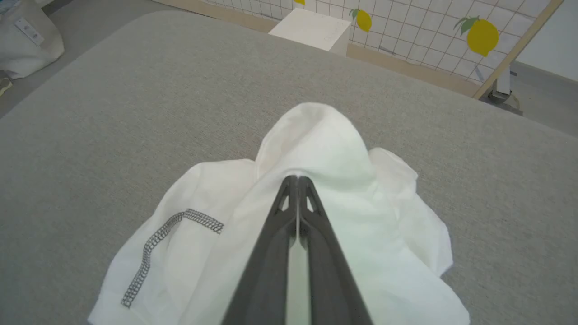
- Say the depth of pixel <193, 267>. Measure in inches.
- 5.9 inches.
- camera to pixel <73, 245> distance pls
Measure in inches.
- 7.9 inches.
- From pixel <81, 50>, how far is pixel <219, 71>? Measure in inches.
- 48.0 inches.
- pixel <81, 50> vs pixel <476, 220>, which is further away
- Pixel <81, 50>.
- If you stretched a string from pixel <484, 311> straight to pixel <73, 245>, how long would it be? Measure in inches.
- 13.8 inches.
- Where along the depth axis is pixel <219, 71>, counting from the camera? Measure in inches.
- 11.8 inches.
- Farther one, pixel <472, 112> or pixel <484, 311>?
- Pixel <472, 112>.
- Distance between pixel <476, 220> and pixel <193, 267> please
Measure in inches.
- 9.1 inches.
